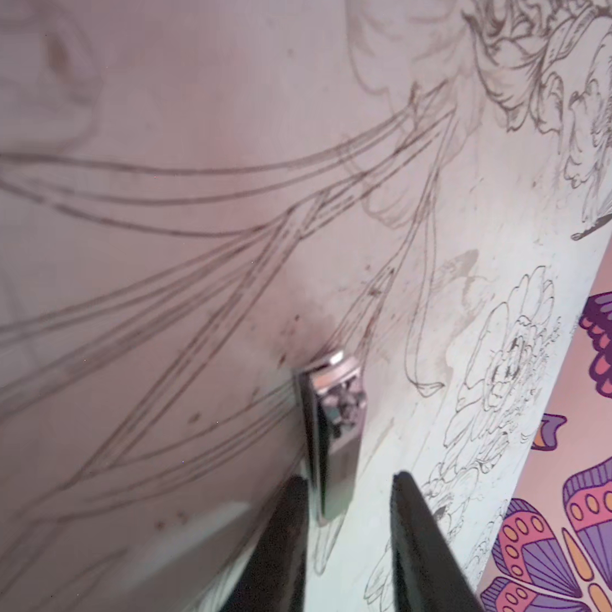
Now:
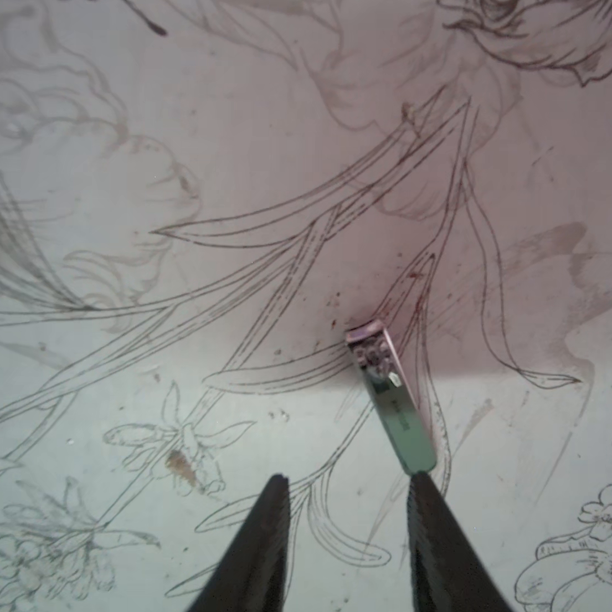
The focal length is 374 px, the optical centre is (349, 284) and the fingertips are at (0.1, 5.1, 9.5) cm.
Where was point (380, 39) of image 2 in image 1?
out of view
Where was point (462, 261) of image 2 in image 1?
[410, 278]
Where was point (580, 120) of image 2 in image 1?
[499, 161]
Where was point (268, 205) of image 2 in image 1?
[236, 164]
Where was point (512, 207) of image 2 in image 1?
[451, 229]
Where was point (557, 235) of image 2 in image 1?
[465, 259]
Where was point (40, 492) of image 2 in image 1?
out of view
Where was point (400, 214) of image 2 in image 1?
[380, 218]
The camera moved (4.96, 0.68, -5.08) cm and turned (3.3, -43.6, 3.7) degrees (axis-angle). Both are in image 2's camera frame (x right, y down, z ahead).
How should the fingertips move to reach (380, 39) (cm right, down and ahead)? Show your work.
Same point in image 1: out of view, so can't triangulate
Estimated depth ≈ 9.9 cm
Right of the camera ≈ 0.8 cm
Down from the camera ≈ -6.0 cm
Offset = (right, down, depth) − fingertips = (0.8, -6.0, 9.9) − (0.1, 5.1, 9.5) = (0.7, -11.1, 0.4) cm
Between the fingers? no
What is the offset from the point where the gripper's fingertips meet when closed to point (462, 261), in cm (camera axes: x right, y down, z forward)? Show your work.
Same point in image 1: (410, 278)
Lens distortion: small
With the camera's turn undone = (410, 278) rotated by (-3.3, 43.6, -3.7) degrees = (843, 284)
Parallax in x = 843 − 462 = 381 px
Pixels from centre = 843 − 349 = 494 px
Depth = (focal length × move right − pixels from centre × move ahead) / parallax = (374 × 4.96 − 494 × (-5.08)) / 381 = (1855.04 − (-2509.52)) / 381 = 4364.56 / 381 = 11.5 cm
Right of the camera = (x − centre x) × depth / focal length = (462 − 349) × 11.5 / 374 = 3.5 cm
Down from the camera = (y − centre y) × depth / focal length = (261 − 284) × 11.5 / 374 = -0.7 cm
Offset = (right, down, depth) − fingertips = (3.5, -0.7, 11.5) − (0.1, 5.1, 9.5) = (3.4, -5.8, 2.0) cm
Between the fingers? no
